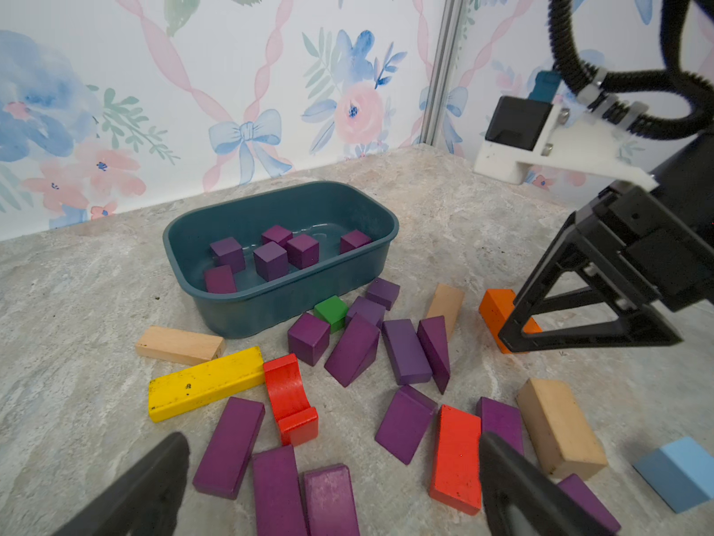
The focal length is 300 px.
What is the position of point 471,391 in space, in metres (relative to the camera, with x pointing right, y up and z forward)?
(0.099, -0.102, 0.271)

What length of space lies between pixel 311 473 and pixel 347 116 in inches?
25.51

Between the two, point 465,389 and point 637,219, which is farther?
point 465,389

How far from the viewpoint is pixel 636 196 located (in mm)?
155

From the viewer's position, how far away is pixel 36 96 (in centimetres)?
35.8

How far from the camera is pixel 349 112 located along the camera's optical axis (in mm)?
668

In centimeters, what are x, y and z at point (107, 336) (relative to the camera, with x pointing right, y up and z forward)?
(-24.4, -6.3, 27.4)

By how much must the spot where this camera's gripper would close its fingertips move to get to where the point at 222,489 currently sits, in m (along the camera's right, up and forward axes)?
(-0.080, -0.081, 0.090)

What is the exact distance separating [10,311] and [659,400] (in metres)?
0.631

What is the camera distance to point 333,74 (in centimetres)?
60.3

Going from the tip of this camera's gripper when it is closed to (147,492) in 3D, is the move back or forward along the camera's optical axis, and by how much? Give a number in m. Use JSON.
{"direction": "back", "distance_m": 0.026}

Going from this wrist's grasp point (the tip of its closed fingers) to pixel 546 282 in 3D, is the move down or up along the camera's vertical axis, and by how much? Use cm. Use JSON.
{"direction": "up", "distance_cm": 4.3}

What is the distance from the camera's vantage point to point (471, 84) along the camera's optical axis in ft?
2.409

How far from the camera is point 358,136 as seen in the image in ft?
2.335

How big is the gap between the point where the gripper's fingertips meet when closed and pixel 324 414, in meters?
0.160

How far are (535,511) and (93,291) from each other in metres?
0.420

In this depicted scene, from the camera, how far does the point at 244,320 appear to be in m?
0.265

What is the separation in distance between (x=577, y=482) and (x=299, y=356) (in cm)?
21.1

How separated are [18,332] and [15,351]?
2.5 cm

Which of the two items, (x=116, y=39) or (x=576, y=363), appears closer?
(x=576, y=363)

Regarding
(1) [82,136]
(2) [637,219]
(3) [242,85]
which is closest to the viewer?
(2) [637,219]

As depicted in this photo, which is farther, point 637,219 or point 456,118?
point 456,118

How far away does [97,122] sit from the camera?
16.00 inches

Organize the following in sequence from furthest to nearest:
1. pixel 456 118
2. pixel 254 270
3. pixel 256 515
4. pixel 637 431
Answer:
1. pixel 456 118
2. pixel 254 270
3. pixel 637 431
4. pixel 256 515

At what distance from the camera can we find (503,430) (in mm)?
232

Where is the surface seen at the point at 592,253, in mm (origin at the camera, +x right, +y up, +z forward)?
(127, 7, 173)

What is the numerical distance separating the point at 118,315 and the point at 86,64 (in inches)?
12.96
